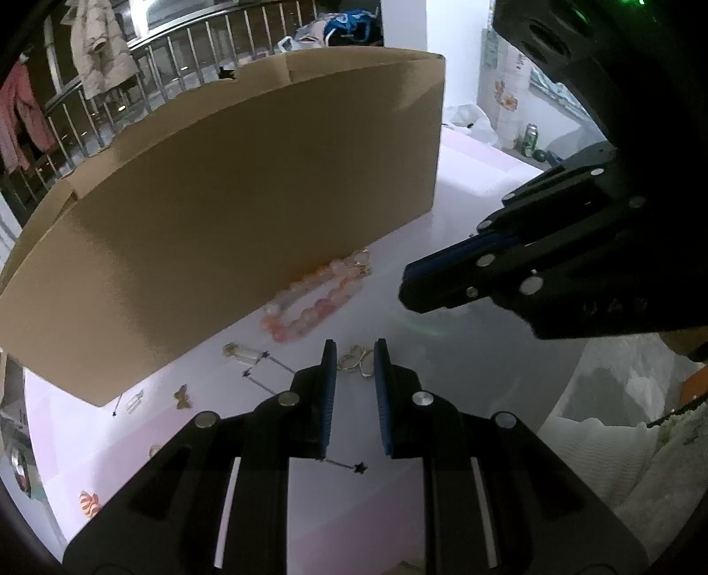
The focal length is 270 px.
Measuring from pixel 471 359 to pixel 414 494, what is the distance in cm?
7.0

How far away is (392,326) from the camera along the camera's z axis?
0.456 feet

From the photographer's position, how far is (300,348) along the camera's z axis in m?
0.136

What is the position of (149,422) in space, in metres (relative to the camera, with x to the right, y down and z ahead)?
(-0.123, 0.084, 0.111)

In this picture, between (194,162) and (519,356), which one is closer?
(194,162)

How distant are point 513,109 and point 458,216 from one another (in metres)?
1.440

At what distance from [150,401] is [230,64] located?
7.625ft

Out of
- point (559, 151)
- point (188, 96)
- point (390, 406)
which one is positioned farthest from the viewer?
point (559, 151)

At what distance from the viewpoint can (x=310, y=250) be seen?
14.4 cm

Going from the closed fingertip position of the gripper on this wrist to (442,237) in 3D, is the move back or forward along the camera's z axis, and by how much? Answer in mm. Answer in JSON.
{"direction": "forward", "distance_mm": 42}

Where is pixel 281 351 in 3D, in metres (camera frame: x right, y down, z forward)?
(-0.039, 0.036, 0.135)

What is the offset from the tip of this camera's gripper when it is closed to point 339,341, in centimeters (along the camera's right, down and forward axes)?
(-0.8, -0.4, 0.6)

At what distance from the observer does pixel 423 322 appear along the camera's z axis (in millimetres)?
139

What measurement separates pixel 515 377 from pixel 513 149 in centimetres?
161.3

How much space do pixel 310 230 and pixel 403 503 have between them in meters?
0.136

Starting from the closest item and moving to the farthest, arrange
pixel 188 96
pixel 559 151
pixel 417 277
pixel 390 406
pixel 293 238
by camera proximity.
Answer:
pixel 390 406 < pixel 417 277 < pixel 293 238 < pixel 188 96 < pixel 559 151

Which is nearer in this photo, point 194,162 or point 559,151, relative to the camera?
point 194,162

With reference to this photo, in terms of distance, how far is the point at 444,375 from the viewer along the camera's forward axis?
4.72 inches

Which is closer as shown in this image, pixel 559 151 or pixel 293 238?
pixel 293 238

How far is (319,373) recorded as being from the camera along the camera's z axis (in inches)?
3.68

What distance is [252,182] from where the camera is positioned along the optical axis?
0.095 meters

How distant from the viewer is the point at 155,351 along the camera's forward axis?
12.0 centimetres

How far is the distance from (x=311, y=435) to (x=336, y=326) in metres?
0.078

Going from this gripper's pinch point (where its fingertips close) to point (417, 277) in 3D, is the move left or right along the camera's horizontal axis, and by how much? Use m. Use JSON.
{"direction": "right", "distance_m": 0.025}

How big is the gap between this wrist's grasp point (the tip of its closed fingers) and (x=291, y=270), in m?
0.056

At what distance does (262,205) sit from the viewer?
10.6cm

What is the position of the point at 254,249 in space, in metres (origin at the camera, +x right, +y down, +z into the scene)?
(-0.047, -0.015, 0.120)
